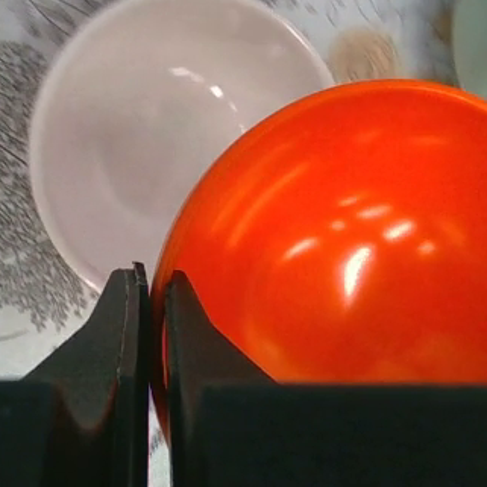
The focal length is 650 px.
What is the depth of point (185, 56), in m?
0.267
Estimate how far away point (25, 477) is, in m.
0.032
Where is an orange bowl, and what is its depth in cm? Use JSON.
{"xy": [399, 249], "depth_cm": 16.9}
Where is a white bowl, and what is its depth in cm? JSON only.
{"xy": [141, 126], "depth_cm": 27.7}
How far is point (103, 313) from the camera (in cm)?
11.2
